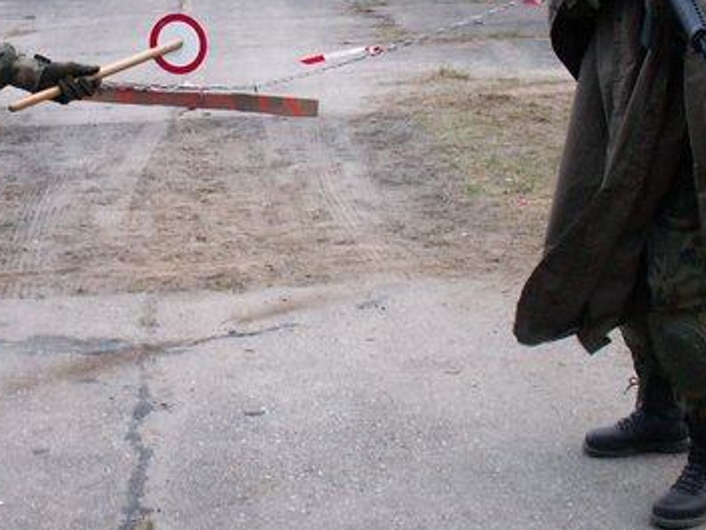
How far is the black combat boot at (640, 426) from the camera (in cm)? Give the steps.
Endpoints: (584, 435), (688, 435)
Real size ≈ 30.0 cm
Apparent size = 688 - 584 = 104 px
Focal length ≈ 1620 px
Distance from the camera = focal length * real size / apparent size = 1620 * 30.0 / 104 = 467.3 cm
